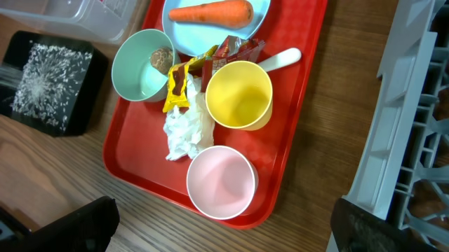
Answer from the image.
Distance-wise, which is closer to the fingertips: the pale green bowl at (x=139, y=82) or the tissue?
The tissue
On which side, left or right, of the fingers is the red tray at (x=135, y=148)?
Left
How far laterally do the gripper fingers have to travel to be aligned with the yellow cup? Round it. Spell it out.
Two centimetres to the right
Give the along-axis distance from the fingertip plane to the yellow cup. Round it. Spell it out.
Twenty-two centimetres
